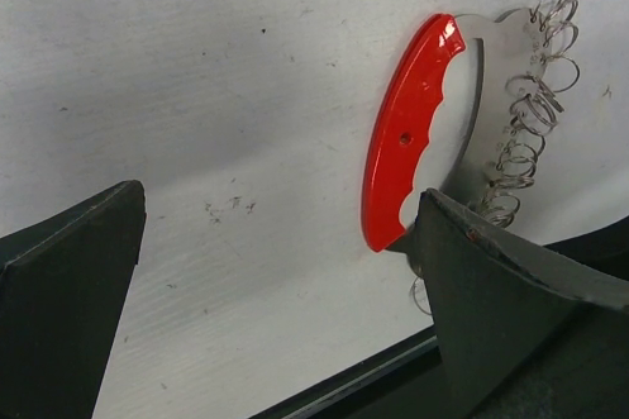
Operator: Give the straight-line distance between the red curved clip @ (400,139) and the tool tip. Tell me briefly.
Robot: About 110 millimetres from the red curved clip @ (400,139).
